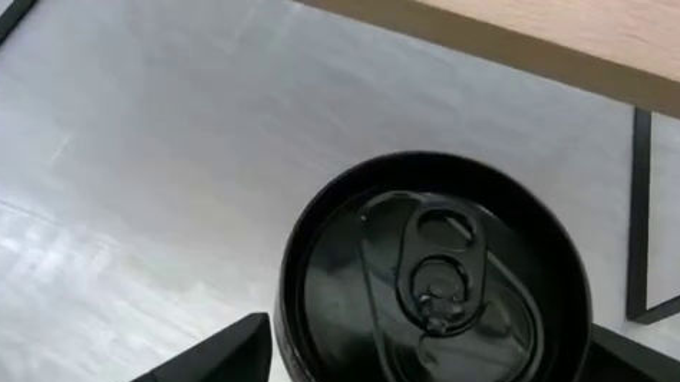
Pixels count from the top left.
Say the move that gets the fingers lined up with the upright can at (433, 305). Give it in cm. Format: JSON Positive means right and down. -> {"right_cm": 0.2, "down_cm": -1.2}
